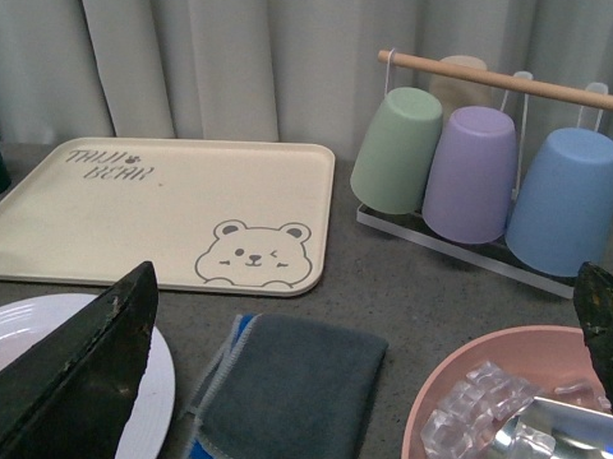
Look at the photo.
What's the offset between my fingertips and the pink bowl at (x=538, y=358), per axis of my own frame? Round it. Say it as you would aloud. Right five inches / down eight inches / forward five inches
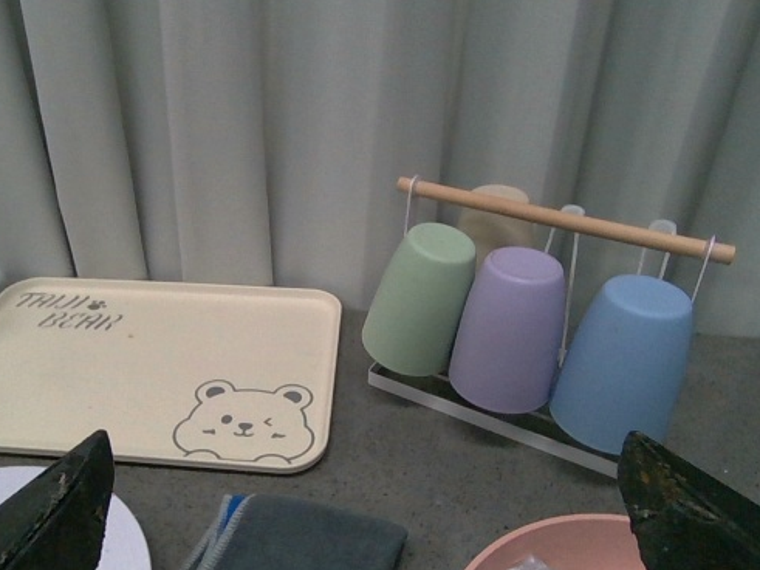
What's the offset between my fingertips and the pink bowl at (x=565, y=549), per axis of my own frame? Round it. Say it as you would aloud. Right five inches / down eight inches / forward five inches
